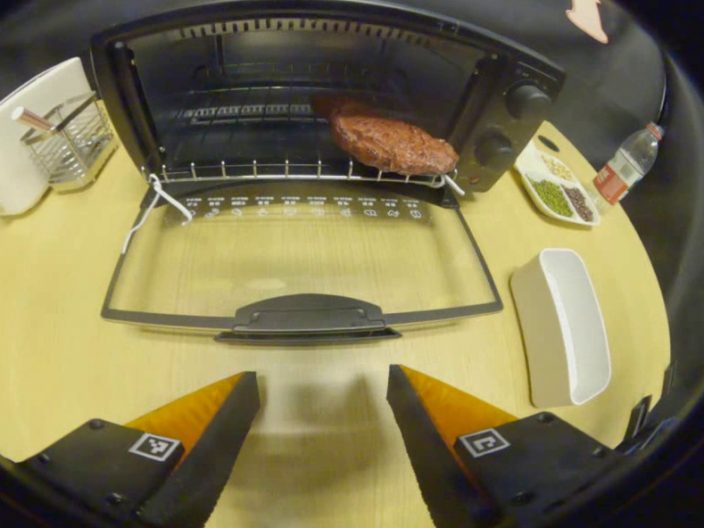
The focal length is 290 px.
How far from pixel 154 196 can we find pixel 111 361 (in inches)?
6.08

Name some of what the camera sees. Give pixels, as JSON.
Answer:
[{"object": "wire rack", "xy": [280, 171]}, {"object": "white toaster", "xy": [4, 144]}, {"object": "white rectangular dish", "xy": [561, 327]}, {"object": "black electric oven", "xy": [316, 100]}, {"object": "round pale wooden table", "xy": [31, 341]}, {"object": "plastic bottle", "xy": [624, 164]}]

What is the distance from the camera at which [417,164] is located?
7.10 inches

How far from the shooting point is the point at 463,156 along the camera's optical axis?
22.1cm

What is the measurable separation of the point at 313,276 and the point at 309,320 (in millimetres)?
61

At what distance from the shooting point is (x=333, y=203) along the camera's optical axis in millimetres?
253

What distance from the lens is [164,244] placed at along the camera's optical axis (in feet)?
0.66

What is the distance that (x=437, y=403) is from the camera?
106 millimetres

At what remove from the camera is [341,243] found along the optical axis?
23.3 centimetres

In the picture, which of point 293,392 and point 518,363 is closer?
point 293,392

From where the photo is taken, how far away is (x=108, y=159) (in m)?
0.24

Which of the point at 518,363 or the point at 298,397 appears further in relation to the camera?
the point at 518,363

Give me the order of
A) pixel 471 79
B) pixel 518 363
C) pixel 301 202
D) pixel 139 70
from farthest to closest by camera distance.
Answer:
pixel 301 202
pixel 518 363
pixel 471 79
pixel 139 70

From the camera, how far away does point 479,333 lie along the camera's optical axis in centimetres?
20.7

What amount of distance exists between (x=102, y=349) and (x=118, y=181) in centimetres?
21.4

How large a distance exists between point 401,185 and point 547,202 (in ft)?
0.76

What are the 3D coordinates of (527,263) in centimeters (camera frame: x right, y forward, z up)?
(15.1, 21.0, -0.2)

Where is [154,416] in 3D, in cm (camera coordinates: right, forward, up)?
(-7.5, 7.7, -7.2)
